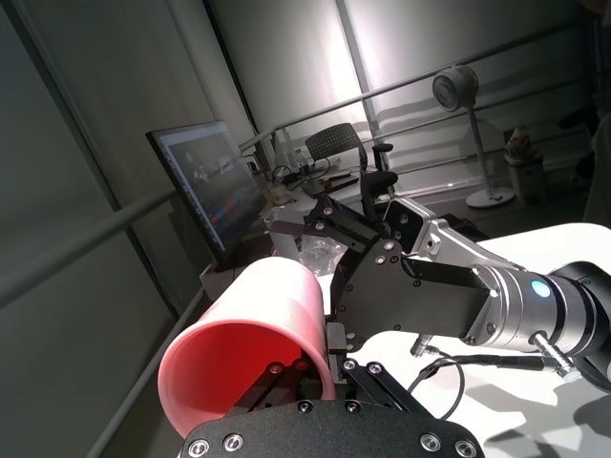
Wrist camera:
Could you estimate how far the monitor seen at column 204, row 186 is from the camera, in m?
I'd estimate 1.052 m.
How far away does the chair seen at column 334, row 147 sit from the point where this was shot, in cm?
288.3 cm.
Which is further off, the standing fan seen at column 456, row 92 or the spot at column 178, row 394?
The standing fan seen at column 456, row 92, it's more distant.
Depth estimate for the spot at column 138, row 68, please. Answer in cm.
I'd say 168.3 cm.
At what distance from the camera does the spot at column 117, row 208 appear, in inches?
The spot at column 117, row 208 sits about 50.2 in away.
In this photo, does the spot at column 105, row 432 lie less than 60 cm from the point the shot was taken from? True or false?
False
